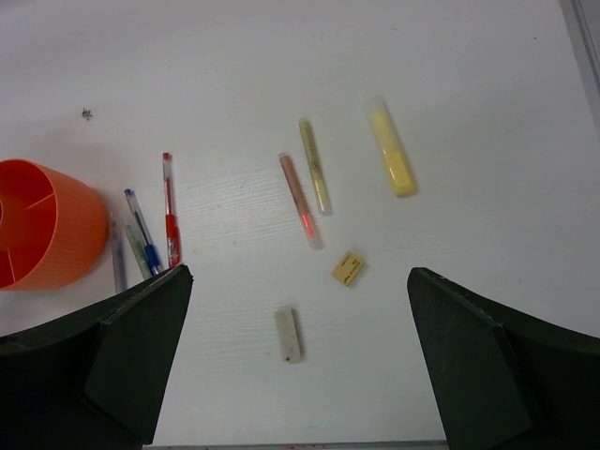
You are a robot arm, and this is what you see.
<question>By how much, and which way, is the grey pen at pixel 117,262 off to the side of the gripper? Give it in centimeters.</question>
<answer>Left 22.7 cm</answer>
<question>Is the gripper going to be short of the blue pen at pixel 142,230 even after moving 10 cm in the direction it points?</question>
<answer>Yes</answer>
<question>In this wrist-cam shot, is the blue pen at pixel 142,230 right of the fingers?</question>
<answer>No</answer>
<question>You're trying to reach the beige eraser. Move left or right?</question>
<answer>Right</answer>
<question>How far apart sideways are the gripper tips and the red pen at pixel 170,211, and in what direction? Give it in centimeters.</question>
<answer>Left 15.9 cm</answer>
<question>Am I to the right of the fatter yellow marker at pixel 391,149, meaning I should slide left?</question>
<answer>No</answer>
<question>how much left or right till im lined up with the pale grey block
Give it in centimeters.</question>
<answer>Left 0.9 cm</answer>
<question>does the thin pink-red marker at pixel 300,199 fall within 20 cm of gripper tips</question>
<answer>No</answer>
